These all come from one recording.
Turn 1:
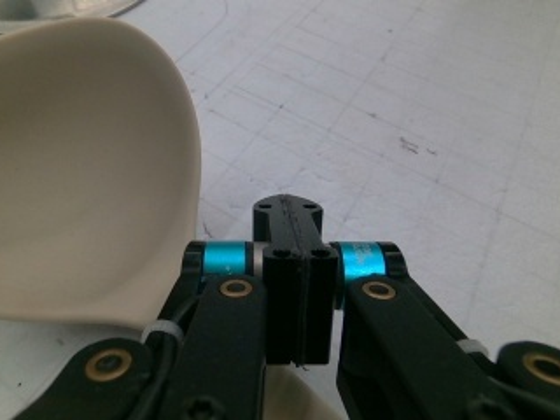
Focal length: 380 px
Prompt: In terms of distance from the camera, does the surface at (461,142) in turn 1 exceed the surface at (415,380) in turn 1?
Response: yep

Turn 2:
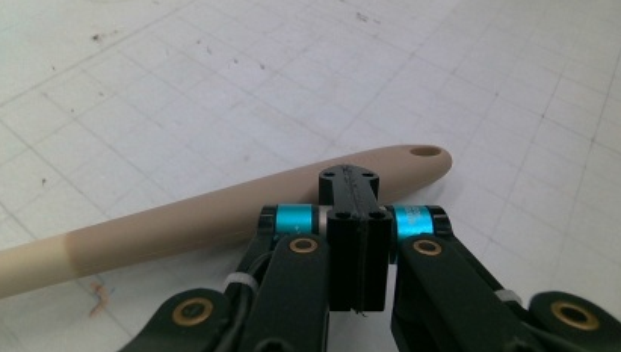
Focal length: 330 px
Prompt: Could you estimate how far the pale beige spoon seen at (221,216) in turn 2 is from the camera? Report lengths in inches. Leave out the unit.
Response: 3.6

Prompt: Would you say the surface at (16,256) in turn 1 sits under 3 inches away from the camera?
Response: nope

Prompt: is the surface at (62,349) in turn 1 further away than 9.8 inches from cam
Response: nope

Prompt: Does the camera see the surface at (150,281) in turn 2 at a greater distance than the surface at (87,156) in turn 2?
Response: nope

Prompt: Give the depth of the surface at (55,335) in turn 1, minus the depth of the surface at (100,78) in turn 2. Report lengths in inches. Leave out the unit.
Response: -2.0

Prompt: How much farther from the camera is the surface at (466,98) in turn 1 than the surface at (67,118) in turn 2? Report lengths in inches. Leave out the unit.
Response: 1.7

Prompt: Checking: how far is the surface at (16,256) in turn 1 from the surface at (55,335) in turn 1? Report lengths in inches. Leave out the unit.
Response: 1.0

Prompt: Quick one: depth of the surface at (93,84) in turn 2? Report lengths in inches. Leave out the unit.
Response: 6.0

